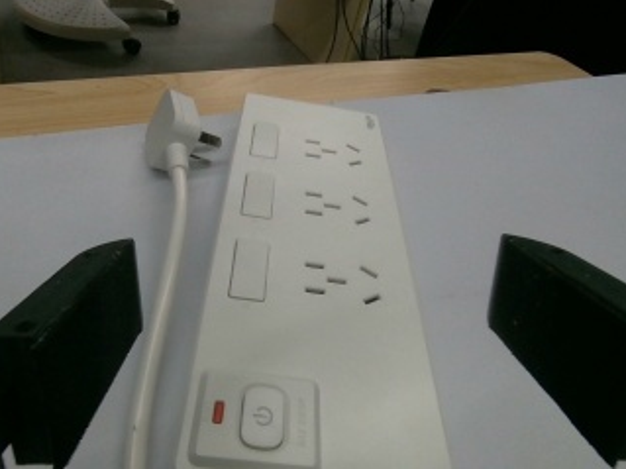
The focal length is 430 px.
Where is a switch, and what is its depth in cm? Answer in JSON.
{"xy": [261, 426], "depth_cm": 12.9}
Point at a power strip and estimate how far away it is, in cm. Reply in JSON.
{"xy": [316, 271], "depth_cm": 17.5}
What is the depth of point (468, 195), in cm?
26.9
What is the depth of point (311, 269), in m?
0.18
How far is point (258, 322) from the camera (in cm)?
15.5
